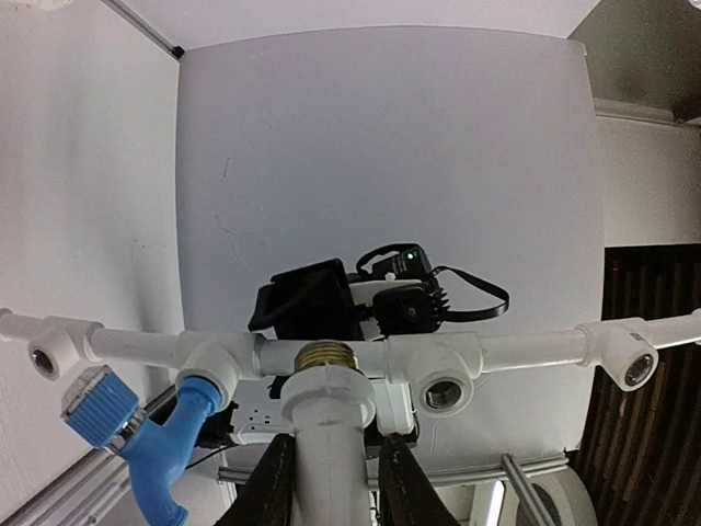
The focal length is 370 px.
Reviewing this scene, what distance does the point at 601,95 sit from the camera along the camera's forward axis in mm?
1140

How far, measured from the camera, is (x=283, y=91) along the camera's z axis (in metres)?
0.74

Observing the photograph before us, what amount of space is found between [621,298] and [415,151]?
2052 mm

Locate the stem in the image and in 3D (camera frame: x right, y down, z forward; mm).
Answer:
[325,455], at (-4, 47, 79)

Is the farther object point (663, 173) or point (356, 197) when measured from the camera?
point (663, 173)

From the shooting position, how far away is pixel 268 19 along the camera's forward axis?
66.2 centimetres

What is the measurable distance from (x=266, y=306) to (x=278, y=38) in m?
0.70

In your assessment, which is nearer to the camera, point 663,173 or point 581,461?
point 663,173

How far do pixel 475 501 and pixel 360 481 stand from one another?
16.770 ft

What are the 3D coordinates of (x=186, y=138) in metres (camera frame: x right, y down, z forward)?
(-0.347, -0.264, 0.762)

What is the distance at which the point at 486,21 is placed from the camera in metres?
0.67

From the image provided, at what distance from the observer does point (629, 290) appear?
5.953 feet

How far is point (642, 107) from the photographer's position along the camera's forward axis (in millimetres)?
1137

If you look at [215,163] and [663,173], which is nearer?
[215,163]

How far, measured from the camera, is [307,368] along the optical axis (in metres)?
0.10

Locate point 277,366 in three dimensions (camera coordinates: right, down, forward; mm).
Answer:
(-40, 68, 223)

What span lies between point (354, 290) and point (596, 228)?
707mm

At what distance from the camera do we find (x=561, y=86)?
693mm

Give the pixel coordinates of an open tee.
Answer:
(444, 391)
